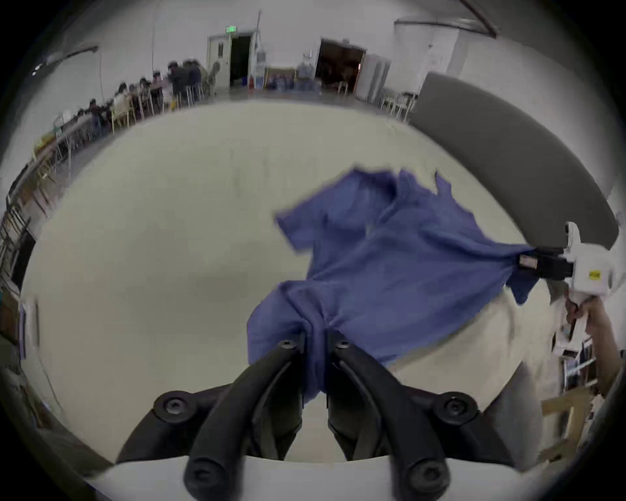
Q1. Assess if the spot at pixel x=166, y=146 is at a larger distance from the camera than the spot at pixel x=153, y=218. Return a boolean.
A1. True

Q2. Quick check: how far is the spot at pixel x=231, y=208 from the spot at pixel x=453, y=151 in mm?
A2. 1195 mm or so.

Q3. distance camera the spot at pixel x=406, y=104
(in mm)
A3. Roughly 4524 mm.

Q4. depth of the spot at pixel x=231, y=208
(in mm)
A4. About 278 mm.

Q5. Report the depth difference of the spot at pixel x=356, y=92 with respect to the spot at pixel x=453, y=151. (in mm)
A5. By about 4191 mm.

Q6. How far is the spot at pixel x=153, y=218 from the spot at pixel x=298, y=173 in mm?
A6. That's roughly 298 mm.

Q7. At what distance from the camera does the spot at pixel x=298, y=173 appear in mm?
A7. 368 mm from the camera.

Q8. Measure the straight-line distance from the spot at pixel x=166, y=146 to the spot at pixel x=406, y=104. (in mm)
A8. About 7225 mm, straight-line.

